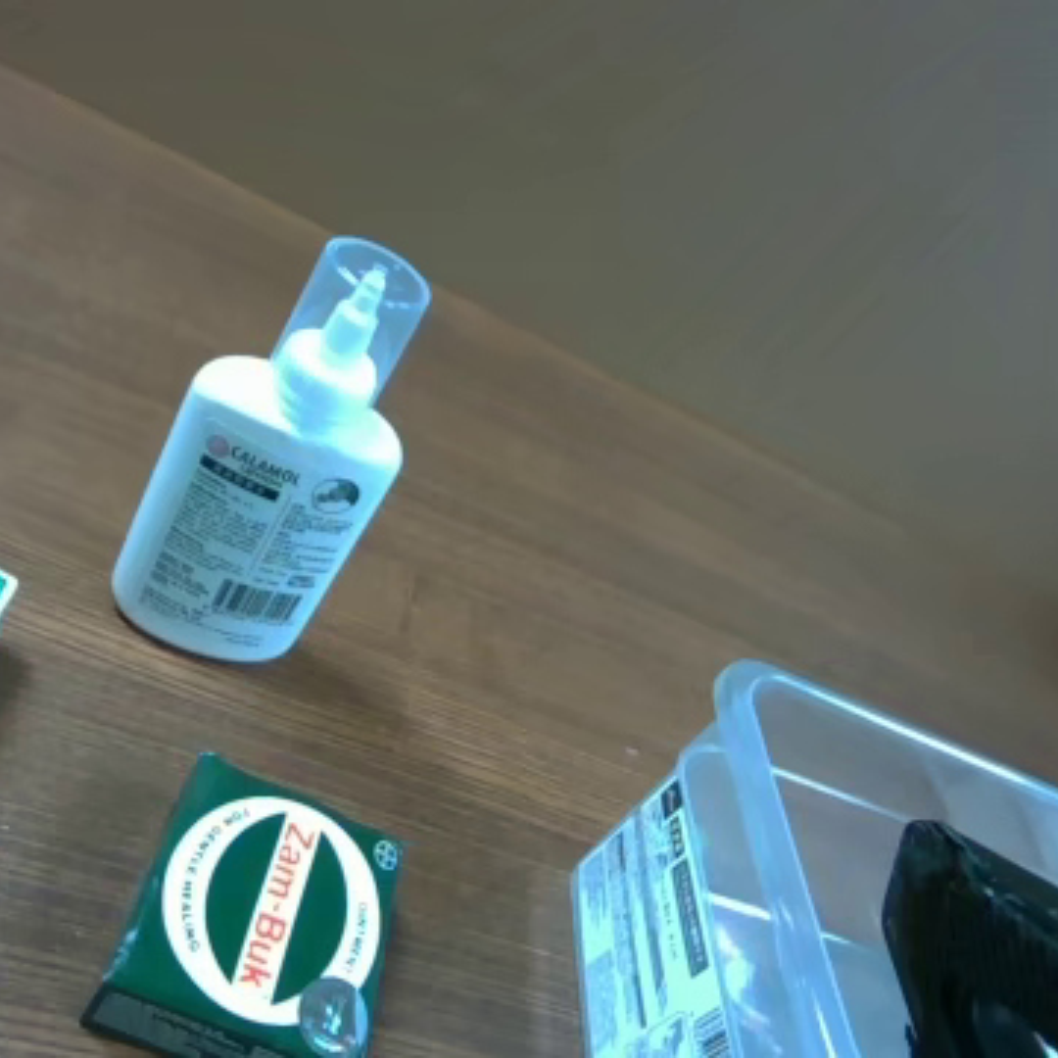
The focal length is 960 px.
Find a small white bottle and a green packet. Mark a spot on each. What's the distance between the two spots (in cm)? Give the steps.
Small white bottle: pixel (277, 465), depth ≈ 25.9 cm
Green packet: pixel (265, 897), depth ≈ 23.1 cm
Offset in the image plane ≈ 10.7 cm
Depth offset = 25.9 − 23.1 = 2.8 cm
Straight-line distance = √(offset in the image plane² + depth offset²) = √(10.7² + 2.8²) = 11.1 cm
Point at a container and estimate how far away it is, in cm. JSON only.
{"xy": [730, 968], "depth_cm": 21.7}
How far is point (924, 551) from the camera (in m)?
0.70
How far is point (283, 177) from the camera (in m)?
0.58
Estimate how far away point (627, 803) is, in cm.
35.8
